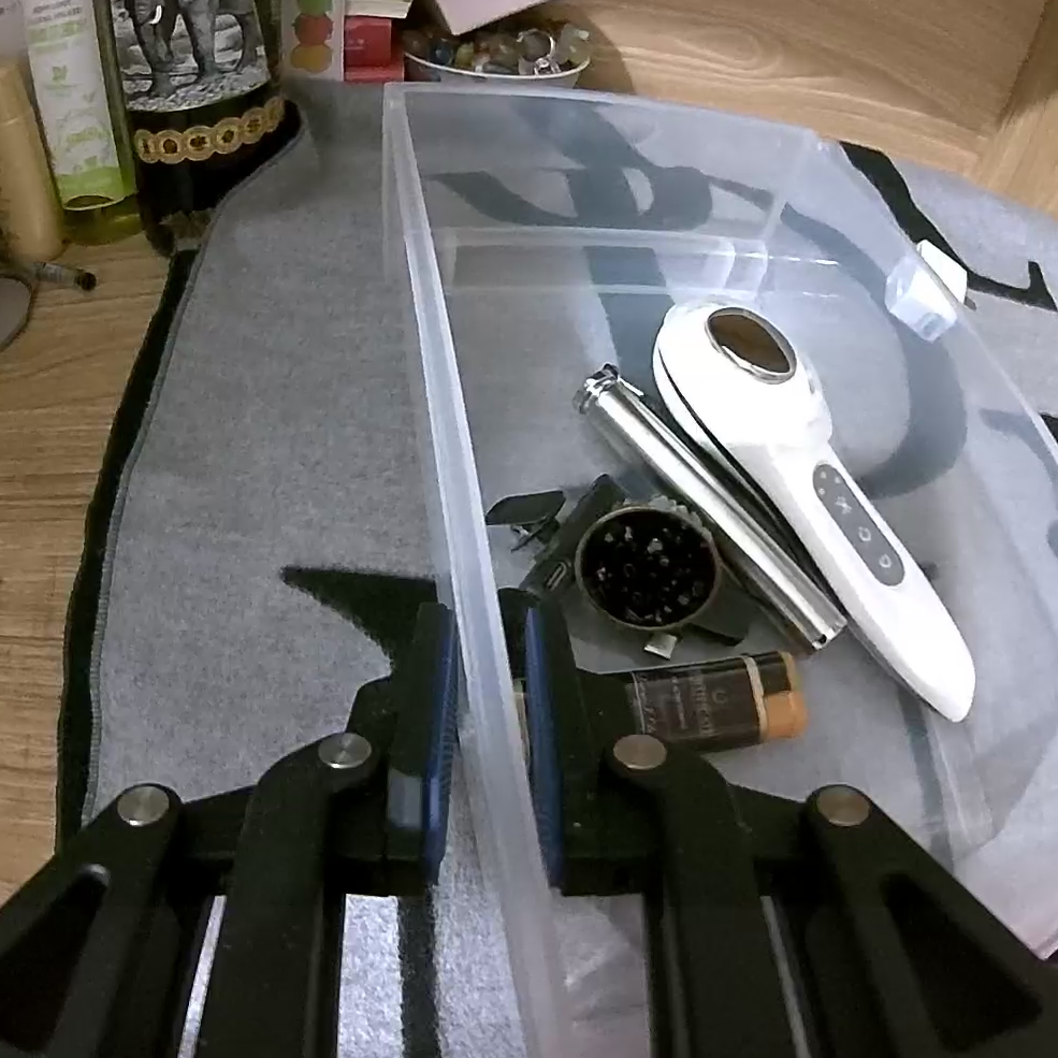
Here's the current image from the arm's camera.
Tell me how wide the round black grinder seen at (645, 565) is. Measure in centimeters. 3.5 cm
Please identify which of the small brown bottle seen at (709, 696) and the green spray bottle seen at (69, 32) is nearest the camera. the small brown bottle
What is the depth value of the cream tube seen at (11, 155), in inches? 8.1 in
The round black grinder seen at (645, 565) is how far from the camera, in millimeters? 159 mm
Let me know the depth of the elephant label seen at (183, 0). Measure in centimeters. 16.4 cm
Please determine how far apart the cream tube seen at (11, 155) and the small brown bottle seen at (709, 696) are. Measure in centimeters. 32.5 cm
